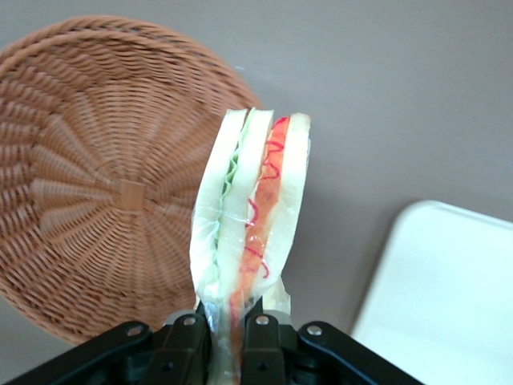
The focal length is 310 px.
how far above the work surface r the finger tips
I'd estimate 15.4 cm.

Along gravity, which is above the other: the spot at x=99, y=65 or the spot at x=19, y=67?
It's the spot at x=19, y=67.

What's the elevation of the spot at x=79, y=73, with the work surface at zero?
Its height is 2.6 cm.

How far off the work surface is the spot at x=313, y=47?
Its height is 0.0 cm.

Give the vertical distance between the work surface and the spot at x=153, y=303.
It's 1.7 cm up.

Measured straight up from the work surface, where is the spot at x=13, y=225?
It's 2.8 cm up.

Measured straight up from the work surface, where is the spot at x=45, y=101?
Its height is 2.1 cm.

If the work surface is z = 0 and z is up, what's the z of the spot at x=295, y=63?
It's 0.0 cm up.

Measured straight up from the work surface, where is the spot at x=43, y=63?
It's 4.4 cm up.

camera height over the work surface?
The camera is at 30.4 cm.

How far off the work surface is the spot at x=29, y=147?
It's 1.6 cm up.

